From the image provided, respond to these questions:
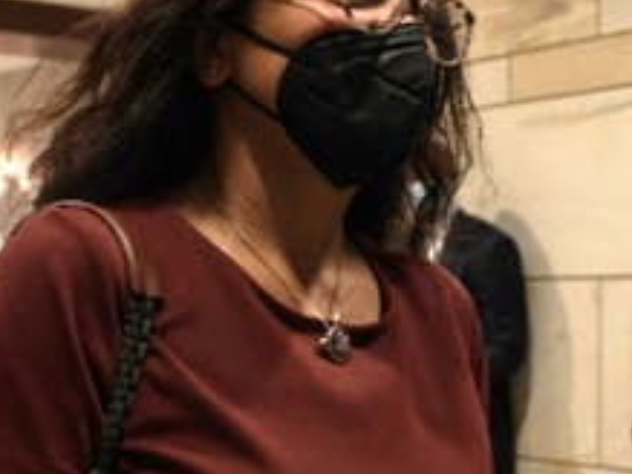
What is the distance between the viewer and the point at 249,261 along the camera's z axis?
124 cm

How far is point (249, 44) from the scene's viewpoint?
1291 millimetres

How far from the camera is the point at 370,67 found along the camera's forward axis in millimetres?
1275

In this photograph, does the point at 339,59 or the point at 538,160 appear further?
the point at 538,160

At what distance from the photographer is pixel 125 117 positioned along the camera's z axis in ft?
4.18

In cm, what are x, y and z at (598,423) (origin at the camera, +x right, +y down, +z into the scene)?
(82, 54, 423)

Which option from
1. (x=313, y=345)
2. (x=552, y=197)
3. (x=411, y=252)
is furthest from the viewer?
(x=552, y=197)

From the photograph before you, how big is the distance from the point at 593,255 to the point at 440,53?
3.01 meters

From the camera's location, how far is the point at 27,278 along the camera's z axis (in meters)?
1.08

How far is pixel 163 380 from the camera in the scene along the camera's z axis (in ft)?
3.62

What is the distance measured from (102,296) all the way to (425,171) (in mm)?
513

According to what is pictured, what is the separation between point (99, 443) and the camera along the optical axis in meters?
1.08

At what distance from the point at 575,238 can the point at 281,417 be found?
10.9ft

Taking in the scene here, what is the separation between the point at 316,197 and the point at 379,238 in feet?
0.63

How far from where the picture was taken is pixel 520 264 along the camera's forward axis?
4.51m

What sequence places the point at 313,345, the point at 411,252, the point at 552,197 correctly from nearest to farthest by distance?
1. the point at 313,345
2. the point at 411,252
3. the point at 552,197

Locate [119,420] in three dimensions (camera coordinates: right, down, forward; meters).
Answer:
(-0.14, 0.13, 1.08)

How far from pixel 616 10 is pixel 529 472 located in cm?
142

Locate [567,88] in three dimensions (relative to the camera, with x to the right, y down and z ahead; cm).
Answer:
(76, -45, 438)

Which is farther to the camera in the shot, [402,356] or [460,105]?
[460,105]

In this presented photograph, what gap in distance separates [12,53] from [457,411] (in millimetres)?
8564

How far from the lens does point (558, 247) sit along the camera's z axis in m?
4.41
